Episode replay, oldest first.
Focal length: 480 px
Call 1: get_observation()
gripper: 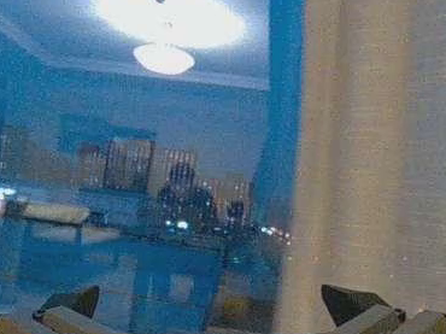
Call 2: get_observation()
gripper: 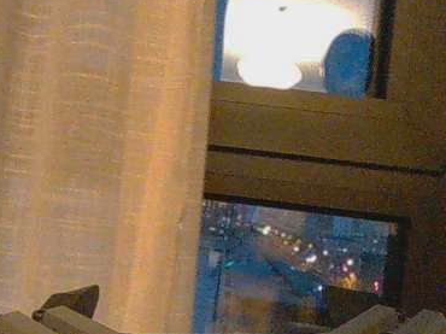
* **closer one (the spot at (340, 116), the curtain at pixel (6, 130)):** The curtain at pixel (6, 130).
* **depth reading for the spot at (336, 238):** 46.3 cm.
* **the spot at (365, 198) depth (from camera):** 45.7 cm.
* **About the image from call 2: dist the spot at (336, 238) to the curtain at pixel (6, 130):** 31.0 cm.
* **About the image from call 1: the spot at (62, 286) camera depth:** 54.1 cm.
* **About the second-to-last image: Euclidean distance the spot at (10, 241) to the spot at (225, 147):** 27.8 cm.
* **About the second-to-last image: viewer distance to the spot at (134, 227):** 54.6 cm.
